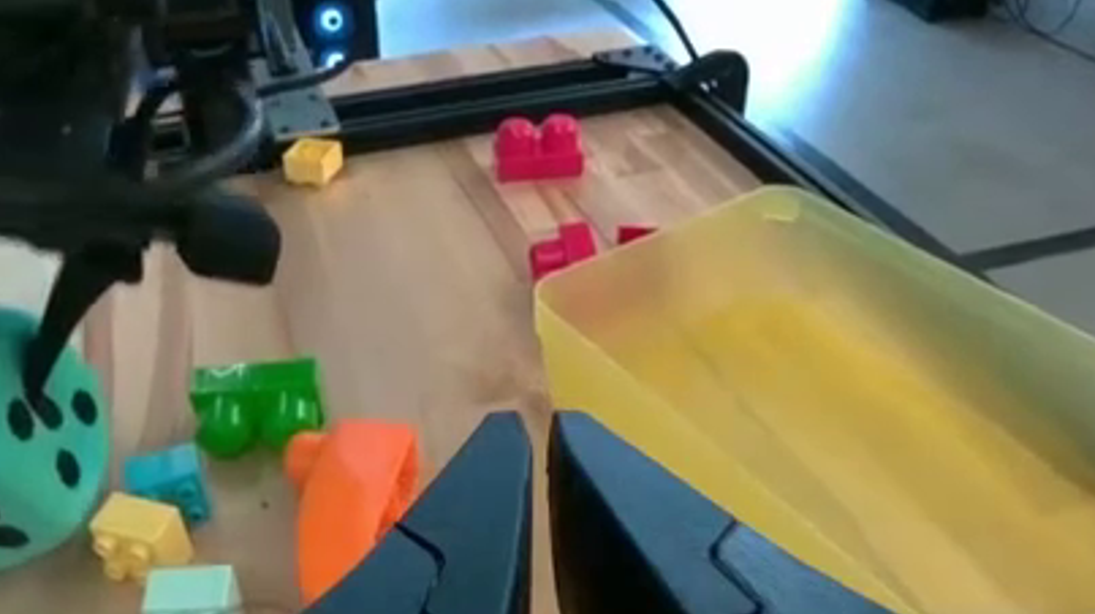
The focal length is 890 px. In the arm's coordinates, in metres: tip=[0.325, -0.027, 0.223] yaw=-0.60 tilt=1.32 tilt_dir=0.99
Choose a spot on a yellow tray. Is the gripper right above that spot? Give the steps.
Yellow tray: at (908, 414)
Going straight down, the gripper lands: below the image
Gap right in the image ≈ 0.193 m
Gap up in the image ≈ 0.256 m
Image right, in the arm's axes = (cos(yaw), sin(yaw)) = (cos(-0.60), sin(-0.60)) = (0.825, -0.565)
Image up, in the arm's axes = (-sin(yaw), cos(yaw)) = (0.565, 0.825)
Move = gap right · image right + gap up · image up = 0.193 · (0.825, -0.565) + 0.256 · (0.565, 0.825) = (0.304, 0.102) m
Goal = tip + move = (0.325, -0.027) + (0.304, 0.102) = (0.629, 0.075) m
Distance to move = √(0.304² + 0.102²) = 0.321 m
Lined up (within 0.02 m)? 0.321 ≥ 0.02, so no
